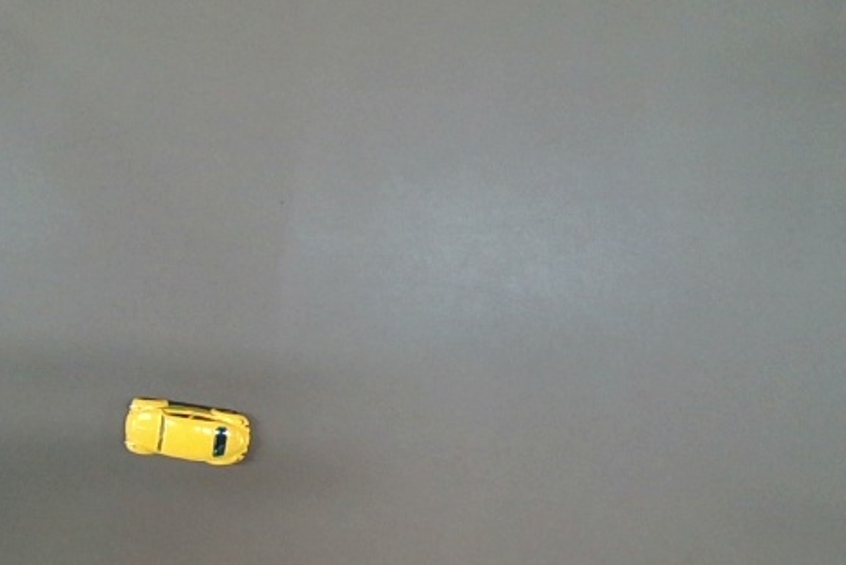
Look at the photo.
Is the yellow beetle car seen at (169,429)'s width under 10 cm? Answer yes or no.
yes
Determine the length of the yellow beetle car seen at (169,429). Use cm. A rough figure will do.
About 10 cm, I think.
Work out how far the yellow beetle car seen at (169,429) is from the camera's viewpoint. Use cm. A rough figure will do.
That's 57 cm.
